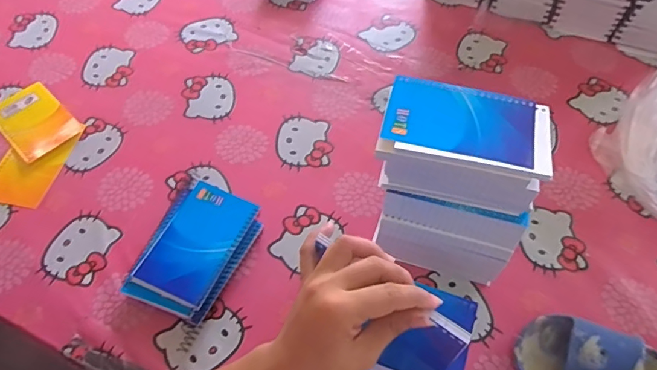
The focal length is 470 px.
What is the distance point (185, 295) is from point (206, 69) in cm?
34.9

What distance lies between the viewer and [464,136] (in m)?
0.41

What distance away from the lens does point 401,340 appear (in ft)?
1.30

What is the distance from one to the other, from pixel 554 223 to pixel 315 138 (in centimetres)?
31.0

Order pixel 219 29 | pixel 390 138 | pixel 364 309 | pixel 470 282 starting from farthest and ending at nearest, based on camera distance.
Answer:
1. pixel 219 29
2. pixel 470 282
3. pixel 390 138
4. pixel 364 309

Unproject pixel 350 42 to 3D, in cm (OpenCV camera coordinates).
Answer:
(3.4, -22.0, 72.5)

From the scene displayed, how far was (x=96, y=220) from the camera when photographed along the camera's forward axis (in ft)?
1.83

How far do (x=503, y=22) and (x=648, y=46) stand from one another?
0.21 m

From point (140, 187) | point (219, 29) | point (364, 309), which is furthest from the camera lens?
point (219, 29)

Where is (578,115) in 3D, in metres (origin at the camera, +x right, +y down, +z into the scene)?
(0.344, -0.096, 0.648)

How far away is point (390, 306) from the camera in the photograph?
1.030 ft

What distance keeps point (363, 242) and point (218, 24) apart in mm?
533

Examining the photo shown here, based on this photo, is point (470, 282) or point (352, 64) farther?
point (352, 64)

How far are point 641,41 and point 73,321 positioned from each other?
2.756 ft

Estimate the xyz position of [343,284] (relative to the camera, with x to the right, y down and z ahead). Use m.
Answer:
(0.010, 0.067, 0.319)

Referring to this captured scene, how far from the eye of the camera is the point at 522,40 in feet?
2.39

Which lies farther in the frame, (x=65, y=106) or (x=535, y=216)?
(x=65, y=106)

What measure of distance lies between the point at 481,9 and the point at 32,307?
748mm

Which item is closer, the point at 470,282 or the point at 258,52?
the point at 470,282

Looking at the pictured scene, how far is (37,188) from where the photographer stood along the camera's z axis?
0.58 metres

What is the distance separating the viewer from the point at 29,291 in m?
0.51

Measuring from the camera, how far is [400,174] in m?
0.44

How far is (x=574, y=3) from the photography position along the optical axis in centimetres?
69.9
